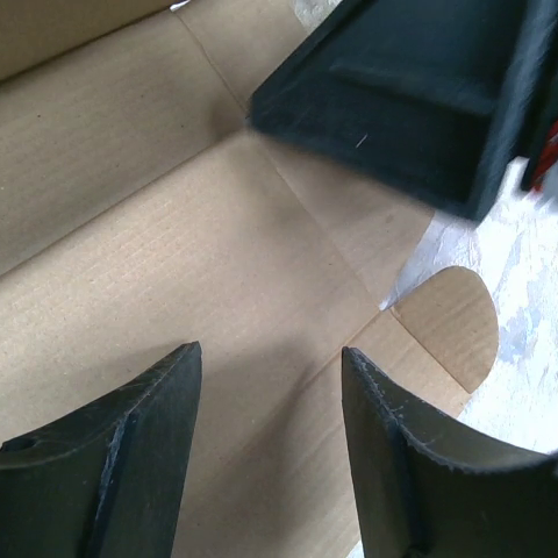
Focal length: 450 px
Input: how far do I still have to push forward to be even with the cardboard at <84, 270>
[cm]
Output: approx. 2 cm
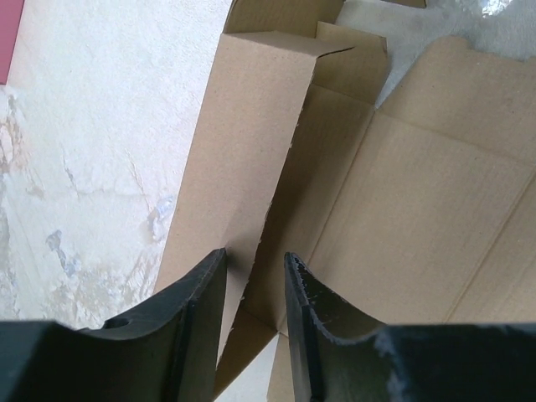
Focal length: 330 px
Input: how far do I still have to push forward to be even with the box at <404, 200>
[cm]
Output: approx. 5 cm
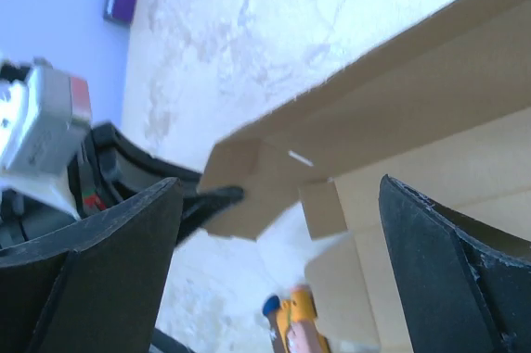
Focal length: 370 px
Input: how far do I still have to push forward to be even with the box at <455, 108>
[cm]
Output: approx. 9 cm
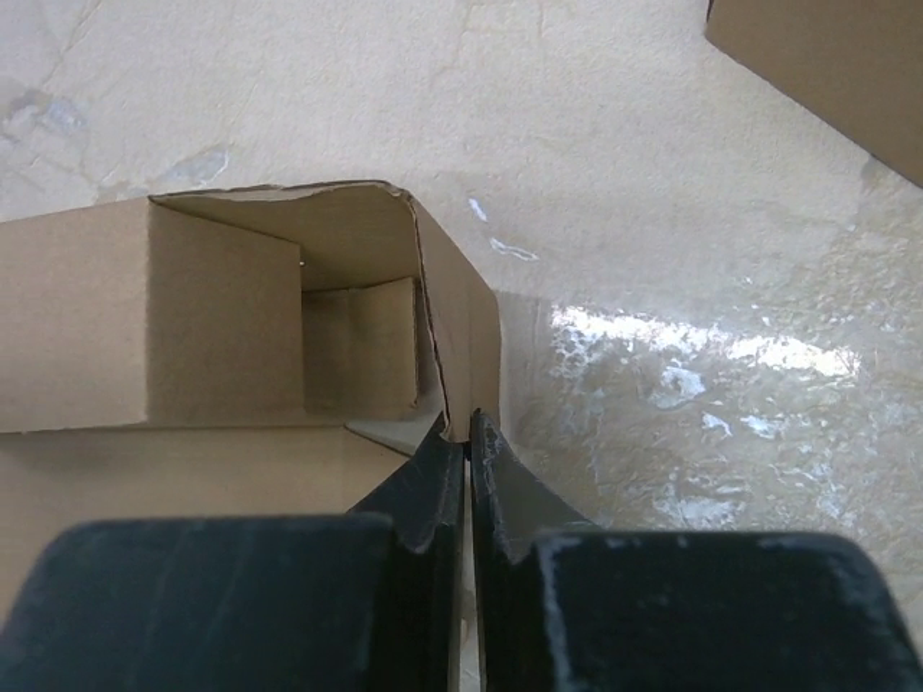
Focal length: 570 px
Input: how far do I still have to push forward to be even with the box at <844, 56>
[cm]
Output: approx. 7 cm
